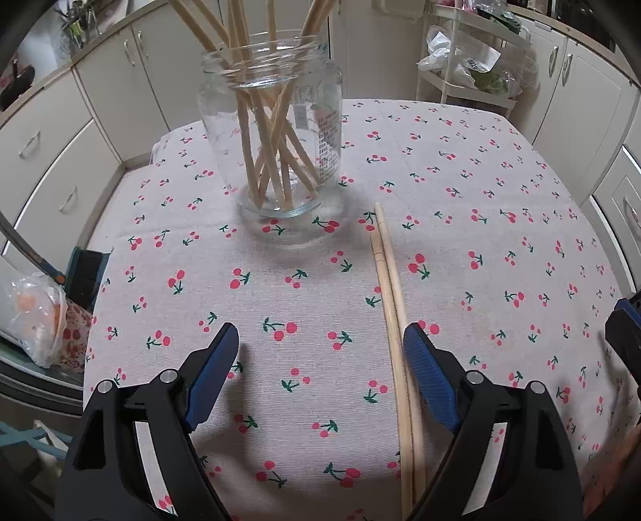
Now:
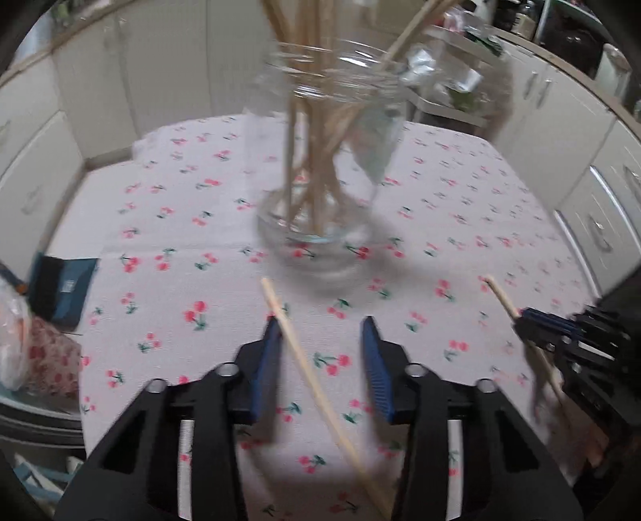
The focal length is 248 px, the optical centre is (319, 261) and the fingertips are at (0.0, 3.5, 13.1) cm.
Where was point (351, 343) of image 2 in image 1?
[301, 311]
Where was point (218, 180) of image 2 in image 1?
[213, 170]
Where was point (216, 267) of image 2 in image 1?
[198, 242]
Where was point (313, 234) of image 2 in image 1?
[282, 210]
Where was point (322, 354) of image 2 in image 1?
[271, 320]
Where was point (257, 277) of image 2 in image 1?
[228, 250]
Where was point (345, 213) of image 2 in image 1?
[319, 190]
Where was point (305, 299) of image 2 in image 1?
[265, 269]
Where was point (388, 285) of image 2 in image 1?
[351, 258]
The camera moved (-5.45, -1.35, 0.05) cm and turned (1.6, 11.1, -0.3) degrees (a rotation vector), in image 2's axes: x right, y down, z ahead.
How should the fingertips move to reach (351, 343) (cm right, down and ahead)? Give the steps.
In image 1: (301, 311)
Lens distortion: small
Without the rotation = (301, 311) rotated by (-1.6, -11.1, 0.3) degrees = (251, 320)
Shift in x = 251 - 351 = -100 px
Pixels from centre = 251 - 319 = -68 px
Depth = (focal length * move right - pixels from centre * move ahead) / shift = (248 * (-5.45) - (-68) * 0.05) / (-100) = (-1351.6 - (-3.4)) / (-100) = -1348.2 / (-100) = 13.5 cm
Right of the camera ≈ 1.9 cm
Down from the camera ≈ 4.7 cm
Offset = (right, down, depth) - fingertips = (1.9, 4.7, 13.5) - (0.0, 3.5, 13.1) = (1.9, 1.2, 0.4) cm
Between the fingers? maybe
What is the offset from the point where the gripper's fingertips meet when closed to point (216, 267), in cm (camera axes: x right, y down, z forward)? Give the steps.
In image 1: (198, 242)
Lens distortion: too large to triangulate
Estimated depth ≈ 14.6 cm
Right of the camera ≈ -6.4 cm
Down from the camera ≈ 0.4 cm
Offset = (right, down, depth) - fingertips = (-6.4, 0.4, 14.6) - (0.0, 3.5, 13.1) = (-6.4, -3.1, 1.5) cm
Between the fingers? no
